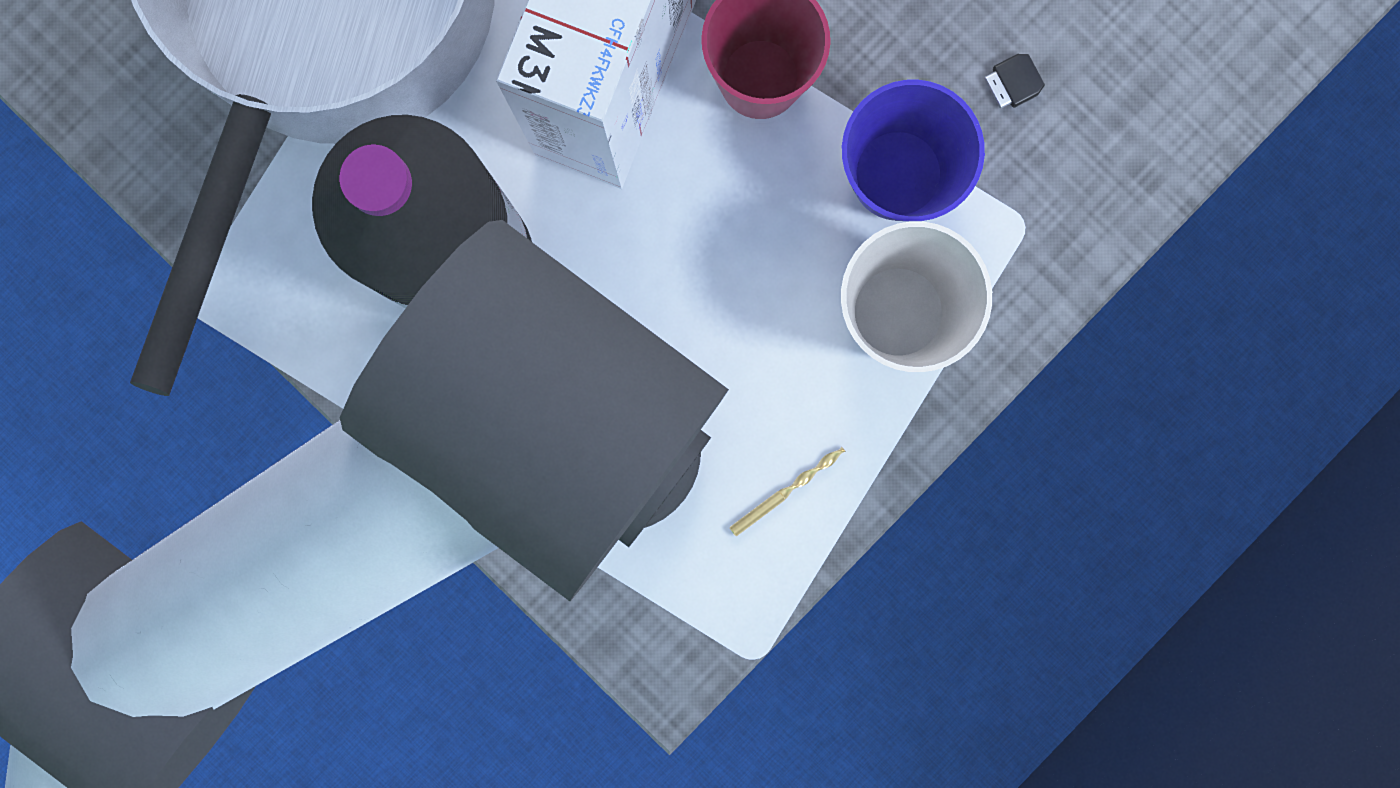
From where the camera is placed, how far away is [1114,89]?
1.146m

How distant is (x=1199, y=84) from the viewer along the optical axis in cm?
114.6

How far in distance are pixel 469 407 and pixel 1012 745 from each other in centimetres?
141.4

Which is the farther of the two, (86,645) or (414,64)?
(414,64)

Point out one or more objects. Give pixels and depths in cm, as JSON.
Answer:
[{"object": "plug", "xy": [1014, 81], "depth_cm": 113.7}]

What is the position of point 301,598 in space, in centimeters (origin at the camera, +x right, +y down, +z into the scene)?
(-11.9, 6.1, 55.3)

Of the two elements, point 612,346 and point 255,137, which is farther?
point 255,137

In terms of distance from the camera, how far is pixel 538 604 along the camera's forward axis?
1133mm

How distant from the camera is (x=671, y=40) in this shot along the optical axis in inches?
43.15

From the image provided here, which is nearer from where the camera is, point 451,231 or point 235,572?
point 235,572

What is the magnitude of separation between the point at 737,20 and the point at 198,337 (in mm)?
911

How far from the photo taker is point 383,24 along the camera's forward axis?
3.754ft

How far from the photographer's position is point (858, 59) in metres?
1.147

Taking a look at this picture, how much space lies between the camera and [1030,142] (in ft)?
3.756

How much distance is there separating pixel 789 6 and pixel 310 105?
0.994 feet

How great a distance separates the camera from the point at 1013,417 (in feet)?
5.982

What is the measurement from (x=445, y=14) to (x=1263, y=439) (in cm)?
102.1

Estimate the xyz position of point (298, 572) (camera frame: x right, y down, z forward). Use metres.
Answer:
(-0.118, 0.053, 0.546)
